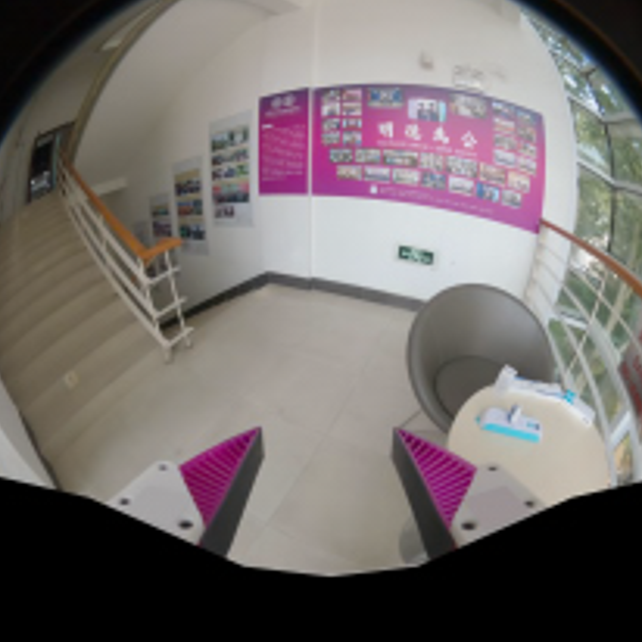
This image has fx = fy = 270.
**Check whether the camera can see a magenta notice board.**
yes

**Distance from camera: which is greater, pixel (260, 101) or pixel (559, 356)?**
pixel (260, 101)

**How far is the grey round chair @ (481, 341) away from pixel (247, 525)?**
That's roughly 1.50 metres.

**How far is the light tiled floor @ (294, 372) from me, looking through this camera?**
1.93 metres.

